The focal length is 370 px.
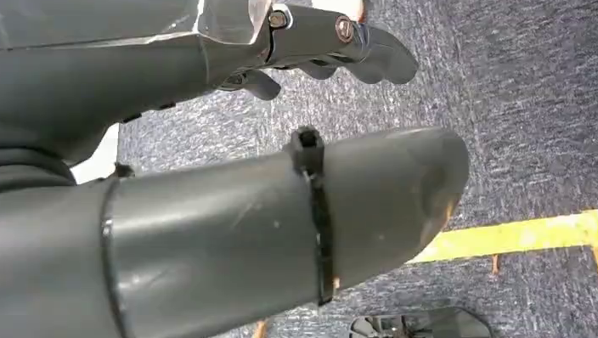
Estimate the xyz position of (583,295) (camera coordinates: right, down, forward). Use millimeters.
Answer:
(391, 174, 468)

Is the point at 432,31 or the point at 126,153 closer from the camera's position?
the point at 432,31

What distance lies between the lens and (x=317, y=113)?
79.2 centimetres

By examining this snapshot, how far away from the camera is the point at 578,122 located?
1.652 feet

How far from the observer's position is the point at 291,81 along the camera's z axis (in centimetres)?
84.8

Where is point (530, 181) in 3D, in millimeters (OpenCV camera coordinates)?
(353, 19, 529)

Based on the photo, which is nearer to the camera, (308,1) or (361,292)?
(361,292)

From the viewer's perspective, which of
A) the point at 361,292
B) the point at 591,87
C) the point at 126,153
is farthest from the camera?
the point at 126,153

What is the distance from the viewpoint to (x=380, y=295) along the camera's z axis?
639 millimetres

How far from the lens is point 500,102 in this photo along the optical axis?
573 millimetres

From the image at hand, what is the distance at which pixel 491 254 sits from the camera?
54.4 cm

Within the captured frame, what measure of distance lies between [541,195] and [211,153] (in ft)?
2.481

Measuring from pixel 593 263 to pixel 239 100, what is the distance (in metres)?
0.792

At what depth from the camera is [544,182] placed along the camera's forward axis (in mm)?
517

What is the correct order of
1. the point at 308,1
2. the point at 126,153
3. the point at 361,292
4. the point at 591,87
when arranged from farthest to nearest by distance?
the point at 126,153 → the point at 308,1 → the point at 361,292 → the point at 591,87

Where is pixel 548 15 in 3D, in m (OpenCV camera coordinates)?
(0.401, -0.247, 0.552)

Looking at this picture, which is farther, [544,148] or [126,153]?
[126,153]

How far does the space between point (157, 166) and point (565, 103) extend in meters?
1.018

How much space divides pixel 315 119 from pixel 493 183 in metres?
0.383

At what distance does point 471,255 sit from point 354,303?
0.230m

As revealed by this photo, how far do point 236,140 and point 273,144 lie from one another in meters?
0.119

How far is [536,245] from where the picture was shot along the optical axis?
51.0 cm

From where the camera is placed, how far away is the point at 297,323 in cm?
73.3
